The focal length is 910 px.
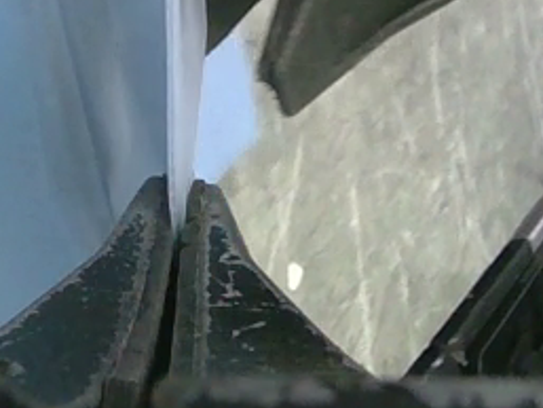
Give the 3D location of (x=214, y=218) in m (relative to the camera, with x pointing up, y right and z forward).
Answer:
(-0.002, -0.008, 0.122)

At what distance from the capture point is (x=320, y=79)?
16.5cm

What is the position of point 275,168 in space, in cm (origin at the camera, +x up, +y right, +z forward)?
(1.4, 0.1, 35.3)

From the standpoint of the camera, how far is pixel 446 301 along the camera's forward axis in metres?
0.45

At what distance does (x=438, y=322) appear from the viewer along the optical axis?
0.44 m

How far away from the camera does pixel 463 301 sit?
0.47 meters

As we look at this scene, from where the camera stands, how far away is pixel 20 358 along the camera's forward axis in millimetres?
79

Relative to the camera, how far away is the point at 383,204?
0.41m

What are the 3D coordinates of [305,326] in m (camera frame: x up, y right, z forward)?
(-0.011, 0.003, 0.090)

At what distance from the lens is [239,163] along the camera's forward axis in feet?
1.10

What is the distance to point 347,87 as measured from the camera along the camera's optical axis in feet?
1.31

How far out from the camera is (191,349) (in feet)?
0.27
